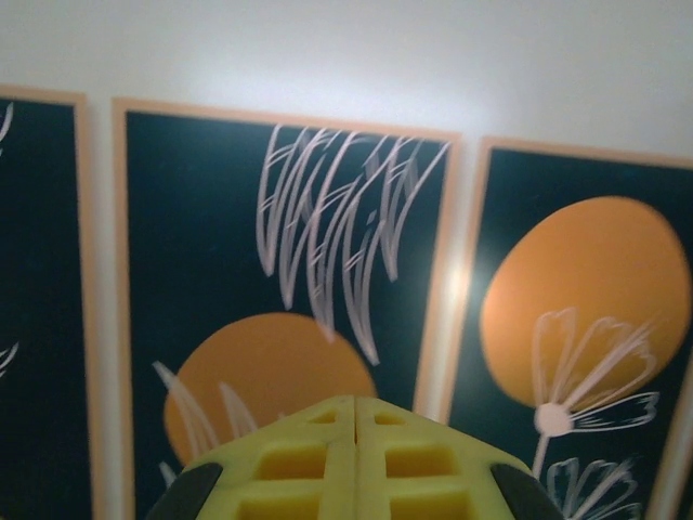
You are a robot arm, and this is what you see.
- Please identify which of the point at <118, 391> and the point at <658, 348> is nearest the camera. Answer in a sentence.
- For the point at <118, 391> versus the point at <658, 348>, closer to the camera is the point at <118, 391>.
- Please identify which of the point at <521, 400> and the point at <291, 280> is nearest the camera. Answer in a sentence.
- For the point at <521, 400> versus the point at <291, 280>, closer to the camera is the point at <291, 280>.
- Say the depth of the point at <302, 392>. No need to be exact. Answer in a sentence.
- From the lens, the point at <302, 392> is about 47 cm away.
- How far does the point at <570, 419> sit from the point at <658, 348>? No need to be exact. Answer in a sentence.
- As the crow flies, the point at <658, 348> to the point at <570, 419> is 14 cm.
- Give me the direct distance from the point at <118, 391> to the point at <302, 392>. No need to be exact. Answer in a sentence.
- The Euclidean distance from the point at <118, 391> to the point at <302, 392> measures 19 cm.
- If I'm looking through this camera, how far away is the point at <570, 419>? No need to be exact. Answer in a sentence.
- Measured from the camera, the point at <570, 419> is 52 cm away.
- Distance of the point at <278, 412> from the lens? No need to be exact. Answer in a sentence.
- The camera sees the point at <278, 412> at a depth of 47 cm.
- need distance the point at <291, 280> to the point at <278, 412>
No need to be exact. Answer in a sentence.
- Taking depth into account, the point at <291, 280> and the point at <278, 412> are 15 cm apart.
